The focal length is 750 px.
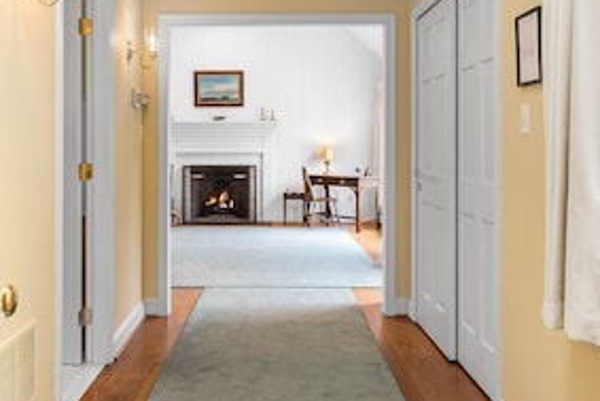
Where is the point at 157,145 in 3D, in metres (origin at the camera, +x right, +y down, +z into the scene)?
(-0.97, -0.38, 5.04)

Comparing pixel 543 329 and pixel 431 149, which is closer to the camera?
pixel 543 329

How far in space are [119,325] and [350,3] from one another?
2.57 metres

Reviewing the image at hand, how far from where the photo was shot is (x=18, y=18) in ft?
8.09

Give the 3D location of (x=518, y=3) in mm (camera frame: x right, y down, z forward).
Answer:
(842, -764, 2845)

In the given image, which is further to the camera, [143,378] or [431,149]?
[431,149]

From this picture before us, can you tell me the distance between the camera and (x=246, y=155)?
9969mm

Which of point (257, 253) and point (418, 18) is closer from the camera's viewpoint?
point (418, 18)

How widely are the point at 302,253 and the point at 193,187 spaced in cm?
292

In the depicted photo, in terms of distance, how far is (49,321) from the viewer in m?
3.01

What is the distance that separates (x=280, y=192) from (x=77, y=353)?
6213 millimetres

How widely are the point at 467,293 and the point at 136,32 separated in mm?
2590

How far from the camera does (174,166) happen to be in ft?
32.8

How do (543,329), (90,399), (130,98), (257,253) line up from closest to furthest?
1. (543,329)
2. (90,399)
3. (130,98)
4. (257,253)

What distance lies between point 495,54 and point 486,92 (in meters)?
0.25

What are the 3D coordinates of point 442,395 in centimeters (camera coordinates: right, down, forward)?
(65, 88, 362)

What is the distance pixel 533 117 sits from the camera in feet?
8.98

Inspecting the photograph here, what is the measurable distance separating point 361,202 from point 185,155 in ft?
7.92

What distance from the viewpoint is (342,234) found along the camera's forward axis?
8.96 m

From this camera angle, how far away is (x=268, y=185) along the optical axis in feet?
33.0

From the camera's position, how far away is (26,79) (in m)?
2.59

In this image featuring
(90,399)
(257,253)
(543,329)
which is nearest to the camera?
(543,329)

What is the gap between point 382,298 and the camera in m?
5.43
